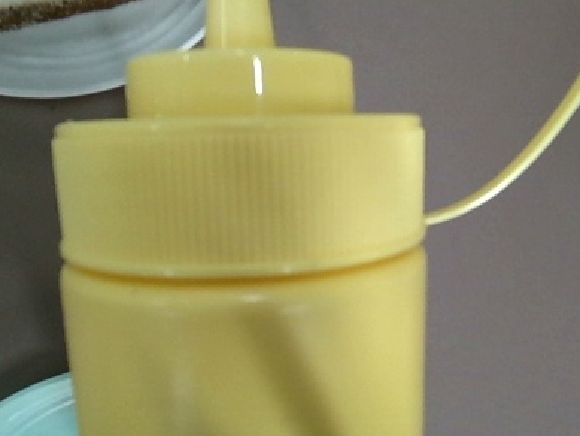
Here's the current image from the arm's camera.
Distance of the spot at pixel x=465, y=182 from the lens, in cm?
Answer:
roughly 31.3 cm
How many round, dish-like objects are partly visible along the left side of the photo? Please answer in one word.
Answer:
Two
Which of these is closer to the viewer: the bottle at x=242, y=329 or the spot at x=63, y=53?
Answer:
the bottle
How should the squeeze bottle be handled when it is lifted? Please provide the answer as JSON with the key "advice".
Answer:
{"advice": "Grasp the body gently and keep it upright, as firm pressure could force the contents out of the nozzle."}
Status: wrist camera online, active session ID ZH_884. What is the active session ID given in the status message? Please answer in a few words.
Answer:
Session ID ZH_884
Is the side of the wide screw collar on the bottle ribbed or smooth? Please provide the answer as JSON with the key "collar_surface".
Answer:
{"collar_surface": "ribbed"}
